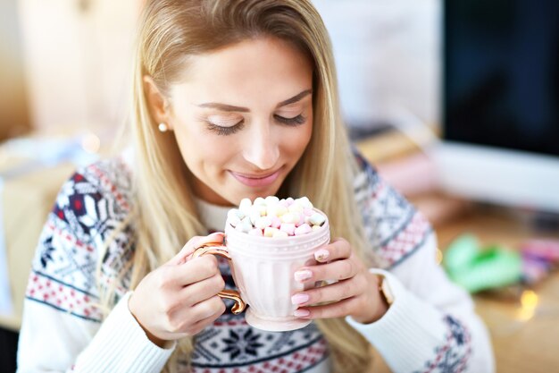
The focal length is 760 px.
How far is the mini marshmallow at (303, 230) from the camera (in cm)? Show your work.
Edge pixels: (294, 232), (311, 227)
Real size ≈ 2.1 cm
Size in pixels = √((311 - 294)² + (232 - 227)²) = 18 px
Depth = focal length · real size / size in pixels = 760 · 2.1 / 18 = 88.7 cm
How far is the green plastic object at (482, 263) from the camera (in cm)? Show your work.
Edge pixels: (443, 263), (522, 263)
Real size ≈ 17.0 cm
Size in pixels = 522 - 443 = 79 px
Depth = focal length · real size / size in pixels = 760 · 17.0 / 79 = 163.5 cm
